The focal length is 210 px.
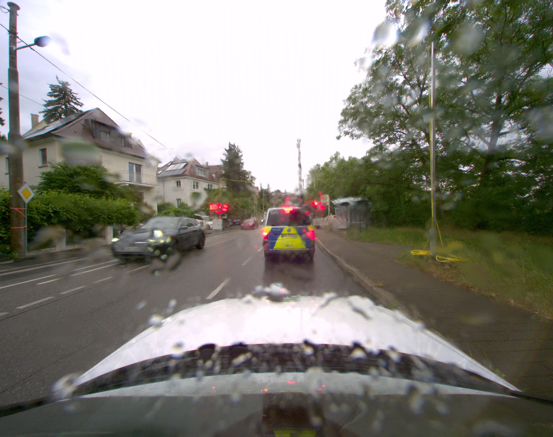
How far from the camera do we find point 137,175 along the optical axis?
21492 millimetres

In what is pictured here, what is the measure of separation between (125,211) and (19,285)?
29.5ft

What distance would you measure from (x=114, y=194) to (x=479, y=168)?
79.8 feet

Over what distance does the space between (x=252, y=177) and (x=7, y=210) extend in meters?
57.2

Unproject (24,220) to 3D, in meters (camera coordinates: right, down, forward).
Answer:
(-9.66, 0.11, 7.80)

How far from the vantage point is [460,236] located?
33.9 ft

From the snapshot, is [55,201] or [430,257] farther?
[55,201]

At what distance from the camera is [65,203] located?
9.49 m

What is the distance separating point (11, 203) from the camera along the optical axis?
7.70m

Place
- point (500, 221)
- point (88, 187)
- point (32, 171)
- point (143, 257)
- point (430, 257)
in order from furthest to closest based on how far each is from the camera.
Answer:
point (32, 171)
point (88, 187)
point (500, 221)
point (143, 257)
point (430, 257)

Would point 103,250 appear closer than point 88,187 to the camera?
Yes

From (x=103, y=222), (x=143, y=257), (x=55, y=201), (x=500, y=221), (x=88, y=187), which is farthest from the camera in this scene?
(x=88, y=187)

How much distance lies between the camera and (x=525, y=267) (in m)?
4.15

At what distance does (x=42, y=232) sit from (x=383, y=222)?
73.8ft

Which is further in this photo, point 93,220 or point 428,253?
point 93,220

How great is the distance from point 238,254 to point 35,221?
843 centimetres

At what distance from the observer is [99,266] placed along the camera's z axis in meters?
6.73

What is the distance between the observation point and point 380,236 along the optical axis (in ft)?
37.2

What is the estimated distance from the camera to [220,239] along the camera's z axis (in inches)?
579

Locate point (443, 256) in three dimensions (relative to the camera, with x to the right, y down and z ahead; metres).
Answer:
(3.66, 0.87, 4.64)

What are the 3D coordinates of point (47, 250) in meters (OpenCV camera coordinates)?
(-9.95, 1.39, 8.85)

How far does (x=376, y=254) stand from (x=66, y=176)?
61.4 ft

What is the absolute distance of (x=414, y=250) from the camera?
18.8ft
